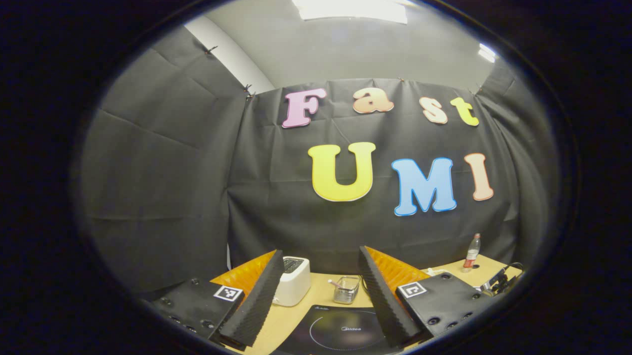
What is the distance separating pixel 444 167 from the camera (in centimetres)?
68.4

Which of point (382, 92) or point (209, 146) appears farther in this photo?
point (382, 92)

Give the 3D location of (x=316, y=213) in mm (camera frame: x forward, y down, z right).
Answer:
(792, 205, 0)

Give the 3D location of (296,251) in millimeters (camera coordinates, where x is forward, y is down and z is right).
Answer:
(766, 445, -104)

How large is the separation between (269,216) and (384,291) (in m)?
0.831

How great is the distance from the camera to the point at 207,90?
0.680 metres

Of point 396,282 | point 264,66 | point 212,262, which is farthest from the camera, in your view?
point 264,66

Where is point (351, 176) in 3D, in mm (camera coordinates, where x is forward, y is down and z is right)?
(808, -6, 180)

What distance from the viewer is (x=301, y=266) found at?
51.8 centimetres

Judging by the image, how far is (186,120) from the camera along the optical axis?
574mm

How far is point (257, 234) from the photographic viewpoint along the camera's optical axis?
826 mm

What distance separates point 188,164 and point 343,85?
114.7 centimetres

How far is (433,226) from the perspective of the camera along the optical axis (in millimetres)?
632

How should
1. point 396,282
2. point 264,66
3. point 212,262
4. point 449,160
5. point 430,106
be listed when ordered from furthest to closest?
point 264,66
point 430,106
point 449,160
point 212,262
point 396,282

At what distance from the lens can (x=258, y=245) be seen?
31.88 inches

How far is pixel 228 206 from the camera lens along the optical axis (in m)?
0.836

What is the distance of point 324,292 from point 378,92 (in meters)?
1.332

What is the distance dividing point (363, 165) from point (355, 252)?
0.505 m

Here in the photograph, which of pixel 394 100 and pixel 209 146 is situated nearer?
pixel 209 146

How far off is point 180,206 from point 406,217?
1089 mm

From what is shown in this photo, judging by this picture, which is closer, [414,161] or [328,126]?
[414,161]

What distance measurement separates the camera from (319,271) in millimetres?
722

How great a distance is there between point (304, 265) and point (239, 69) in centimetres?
237.2
